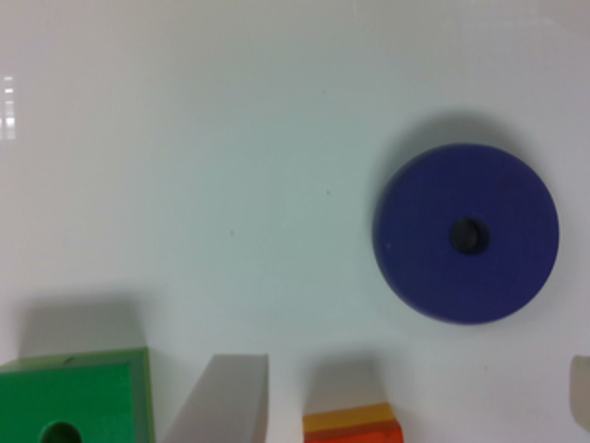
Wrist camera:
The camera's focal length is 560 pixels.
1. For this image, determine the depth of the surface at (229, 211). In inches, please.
10.1
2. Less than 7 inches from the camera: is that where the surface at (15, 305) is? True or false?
false
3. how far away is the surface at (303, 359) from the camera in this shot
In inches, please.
10.1
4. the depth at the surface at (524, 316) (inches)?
10.1
